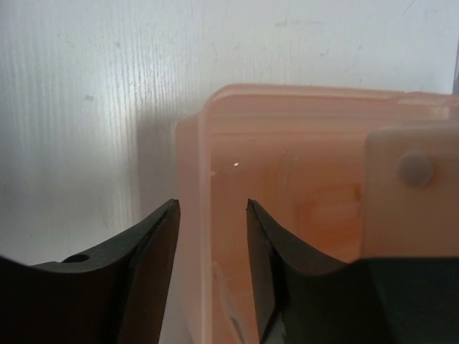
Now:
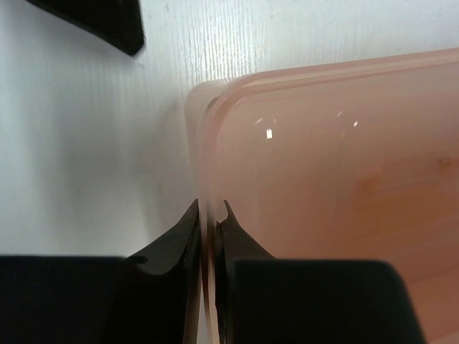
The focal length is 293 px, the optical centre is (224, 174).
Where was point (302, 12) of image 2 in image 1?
[242, 58]
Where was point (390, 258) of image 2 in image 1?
hidden
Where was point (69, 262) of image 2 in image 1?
on the gripper
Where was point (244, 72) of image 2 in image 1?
[192, 109]
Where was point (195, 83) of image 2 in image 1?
[144, 116]
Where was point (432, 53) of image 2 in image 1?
[343, 100]
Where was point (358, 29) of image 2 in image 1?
[287, 76]
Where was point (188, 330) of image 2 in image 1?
on the gripper
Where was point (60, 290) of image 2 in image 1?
on the gripper
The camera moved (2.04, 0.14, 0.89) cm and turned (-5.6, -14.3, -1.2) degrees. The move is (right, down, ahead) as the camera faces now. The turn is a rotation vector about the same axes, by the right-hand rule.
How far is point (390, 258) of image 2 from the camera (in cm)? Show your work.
Match in image 1: hidden, so can't triangulate
Depth ≈ 31.0 cm
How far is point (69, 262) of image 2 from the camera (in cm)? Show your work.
Match in image 1: it moves with the camera, so can't triangulate
Depth ≈ 3.4 cm
